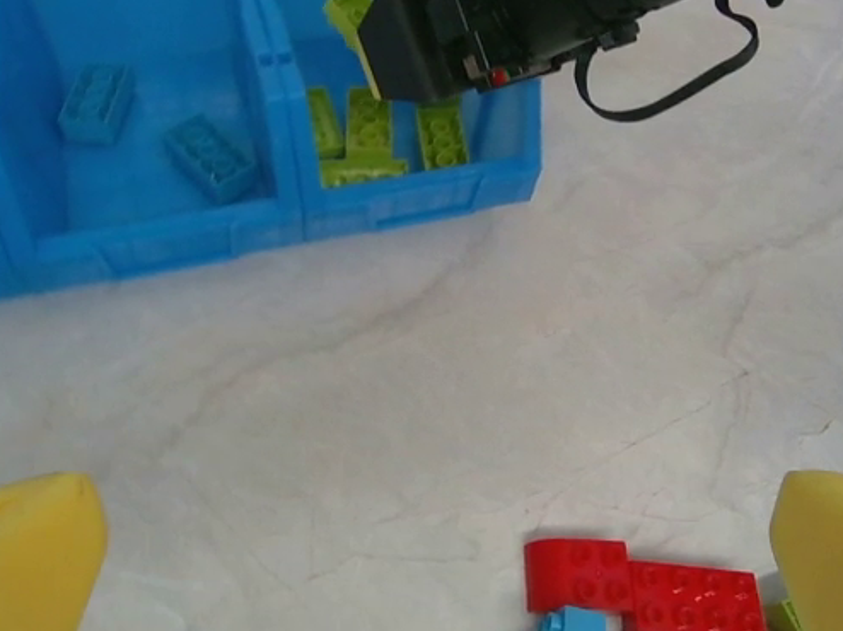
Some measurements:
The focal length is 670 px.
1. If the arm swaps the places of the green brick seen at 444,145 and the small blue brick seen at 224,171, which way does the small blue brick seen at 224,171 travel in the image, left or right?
Right
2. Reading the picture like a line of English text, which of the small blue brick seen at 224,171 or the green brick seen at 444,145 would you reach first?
The small blue brick
